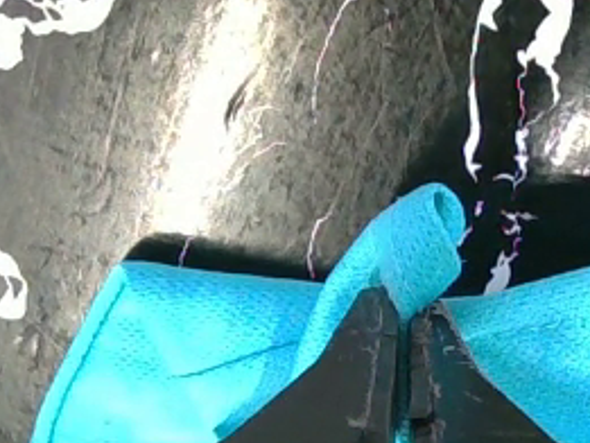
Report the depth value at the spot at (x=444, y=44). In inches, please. 6.7
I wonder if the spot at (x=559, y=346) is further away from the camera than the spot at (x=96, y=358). no
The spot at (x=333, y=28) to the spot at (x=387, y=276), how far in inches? 2.2
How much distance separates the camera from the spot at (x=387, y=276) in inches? 5.7
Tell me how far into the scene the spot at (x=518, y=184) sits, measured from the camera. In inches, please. 6.9
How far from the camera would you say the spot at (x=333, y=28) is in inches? 6.8
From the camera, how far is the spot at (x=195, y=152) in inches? 7.4
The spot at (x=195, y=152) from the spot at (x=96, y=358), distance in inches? 1.9
